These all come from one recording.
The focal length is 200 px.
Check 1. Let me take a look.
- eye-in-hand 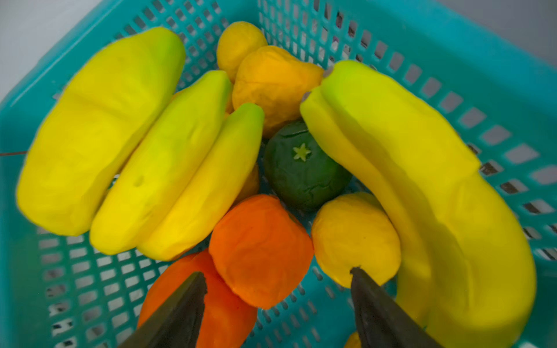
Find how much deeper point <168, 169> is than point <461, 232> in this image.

approximately 2.8 cm

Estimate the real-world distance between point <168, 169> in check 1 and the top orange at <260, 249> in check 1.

approximately 6.7 cm

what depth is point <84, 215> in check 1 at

approximately 11.0 cm

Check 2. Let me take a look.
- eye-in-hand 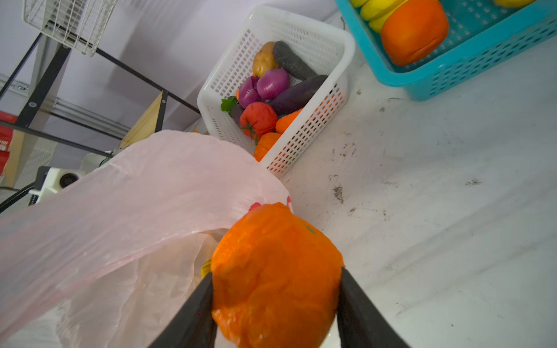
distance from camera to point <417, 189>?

approximately 24.8 cm

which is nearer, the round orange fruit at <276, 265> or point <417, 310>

the round orange fruit at <276, 265>

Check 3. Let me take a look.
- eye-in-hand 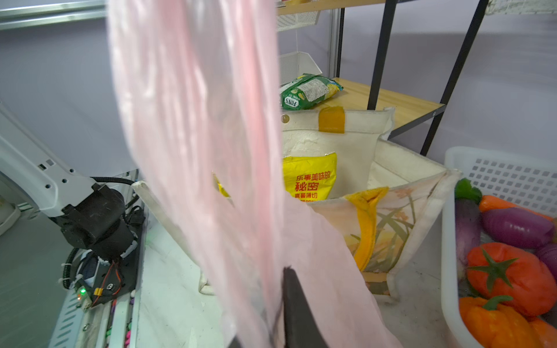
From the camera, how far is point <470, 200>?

approximately 35.4 cm

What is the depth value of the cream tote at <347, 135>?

approximately 28.7 cm

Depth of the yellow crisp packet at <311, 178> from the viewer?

approximately 26.5 cm

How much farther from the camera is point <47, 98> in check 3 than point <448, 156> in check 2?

24.4 cm

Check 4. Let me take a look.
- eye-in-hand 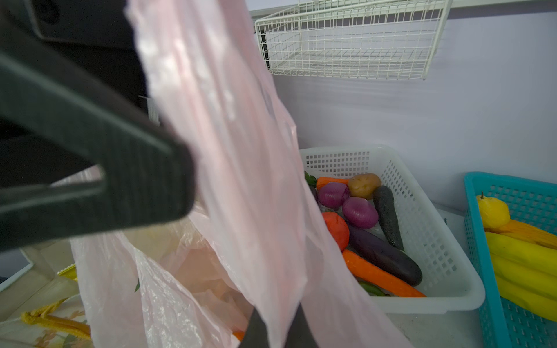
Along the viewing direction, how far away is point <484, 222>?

approximately 36.0 cm

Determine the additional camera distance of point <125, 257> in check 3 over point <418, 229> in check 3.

approximately 17.2 cm

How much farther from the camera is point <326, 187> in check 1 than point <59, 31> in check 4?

5.8 cm

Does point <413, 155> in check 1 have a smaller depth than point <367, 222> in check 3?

yes

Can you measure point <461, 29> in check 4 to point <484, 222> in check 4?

approximately 32.0 cm

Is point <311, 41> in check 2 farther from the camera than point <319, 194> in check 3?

yes

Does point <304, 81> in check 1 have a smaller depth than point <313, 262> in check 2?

no

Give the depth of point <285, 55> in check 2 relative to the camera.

approximately 40.9 cm

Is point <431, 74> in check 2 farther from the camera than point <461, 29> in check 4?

no

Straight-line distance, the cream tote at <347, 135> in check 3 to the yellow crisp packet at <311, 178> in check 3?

approximately 8.4 cm

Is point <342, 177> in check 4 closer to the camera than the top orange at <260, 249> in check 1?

no

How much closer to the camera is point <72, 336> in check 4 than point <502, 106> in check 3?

13.8 cm

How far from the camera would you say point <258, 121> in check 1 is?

approximately 12.2 cm

